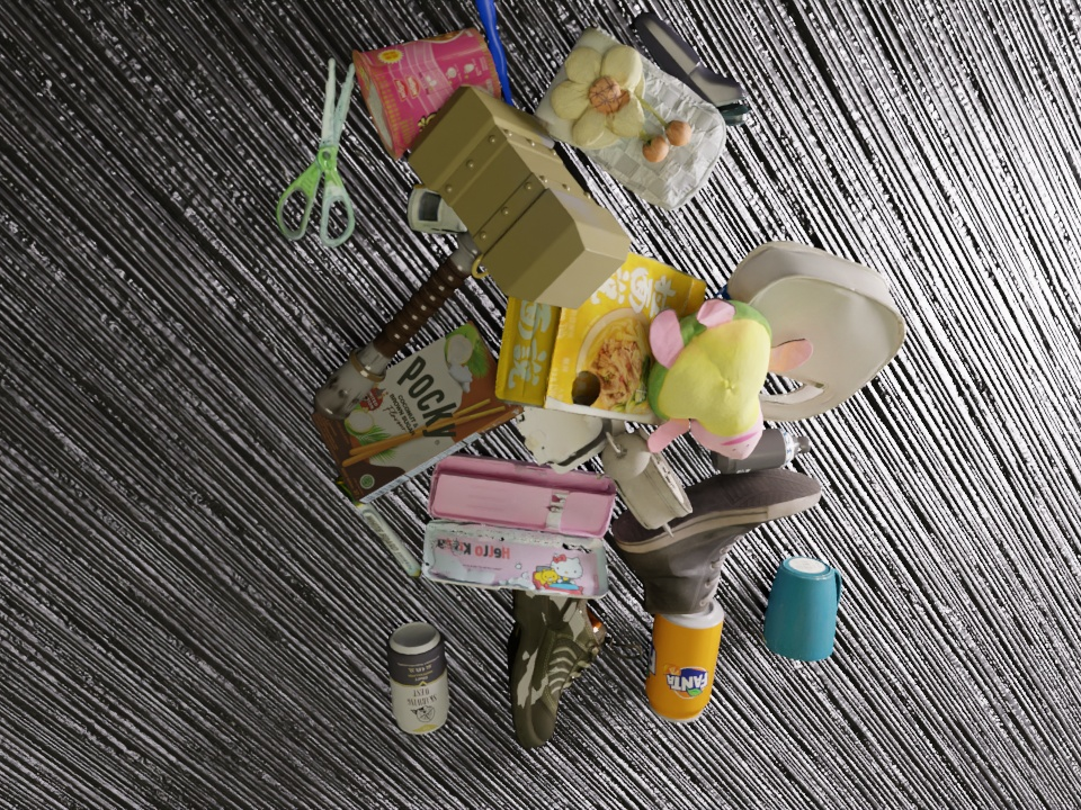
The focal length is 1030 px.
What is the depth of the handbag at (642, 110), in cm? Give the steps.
Edge pixels: (557, 72), (709, 176)
Real size across the line of sight ≈ 16.8 cm
Apparent size = √((709 - 557)² + (176 - 72)²) = 184 px
Depth = focal length · real size / apparent size = 1030 · 16.8 / 184 = 94.0 cm
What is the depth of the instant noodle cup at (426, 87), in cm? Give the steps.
Edge pixels: (366, 105), (493, 62)
Real size across the line of sight ≈ 11.9 cm
Apparent size = √((493 - 366)² + (105 - 62)²) = 134 px
Depth = focal length · real size / apparent size = 1030 · 11.9 / 134 = 91.5 cm
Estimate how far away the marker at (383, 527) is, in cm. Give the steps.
Edge pixels: (339, 477), (419, 576)
Real size across the line of sight ≈ 13.6 cm
Apparent size = √((419 - 339)² + (576 - 477)²) = 127 px
Depth = focal length · real size / apparent size = 1030 · 13.6 / 127 = 110.3 cm
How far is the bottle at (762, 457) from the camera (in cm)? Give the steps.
Edge pixels: (724, 473), (798, 435)
Real size across the line of sight ≈ 9.3 cm
Apparent size = √((798 - 724)² + (473 - 435)²) = 83 px
Depth = focal length · real size / apparent size = 1030 · 9.3 / 83 = 115.4 cm
